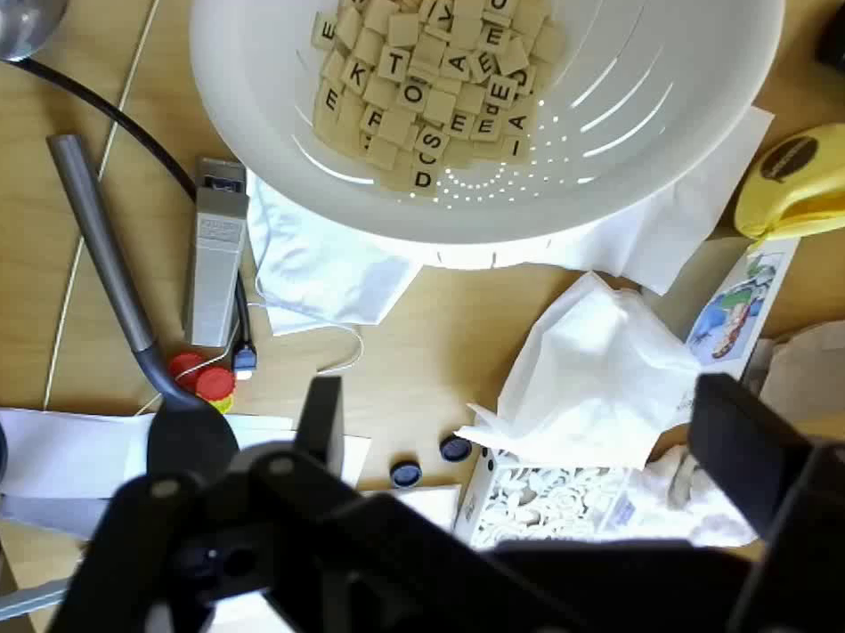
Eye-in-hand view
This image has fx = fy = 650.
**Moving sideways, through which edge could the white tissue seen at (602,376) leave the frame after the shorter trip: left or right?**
right

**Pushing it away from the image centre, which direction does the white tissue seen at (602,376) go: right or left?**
right

